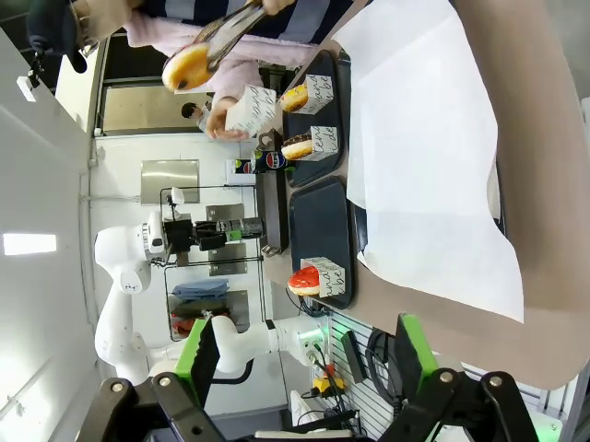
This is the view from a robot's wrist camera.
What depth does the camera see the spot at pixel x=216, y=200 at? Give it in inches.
143.2 in.
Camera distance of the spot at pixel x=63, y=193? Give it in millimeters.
2651 mm.
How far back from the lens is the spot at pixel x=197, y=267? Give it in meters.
3.453 m.
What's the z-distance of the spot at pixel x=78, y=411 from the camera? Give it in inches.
90.1 in.
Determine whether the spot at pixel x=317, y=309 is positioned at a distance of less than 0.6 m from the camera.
Nope.
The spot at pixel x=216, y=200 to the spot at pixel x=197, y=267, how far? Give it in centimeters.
77.1 cm.
